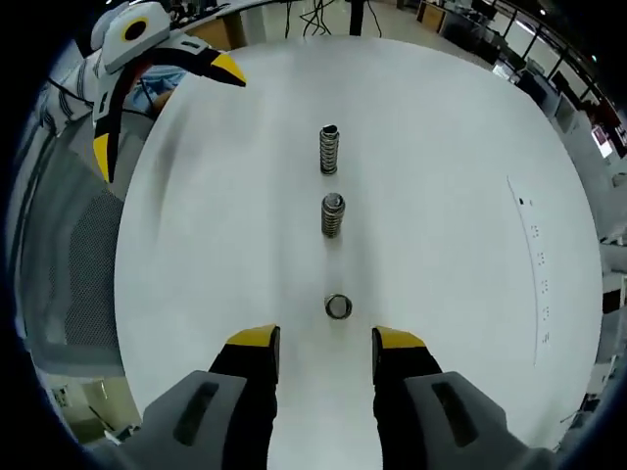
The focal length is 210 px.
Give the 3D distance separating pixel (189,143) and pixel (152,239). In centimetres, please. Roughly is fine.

14 cm

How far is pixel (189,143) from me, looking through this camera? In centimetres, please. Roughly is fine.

22 cm

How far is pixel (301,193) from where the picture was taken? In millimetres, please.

194 mm

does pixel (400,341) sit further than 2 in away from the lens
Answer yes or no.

yes

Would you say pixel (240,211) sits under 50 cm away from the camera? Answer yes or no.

yes

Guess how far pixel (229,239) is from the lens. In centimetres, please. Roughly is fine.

18 cm

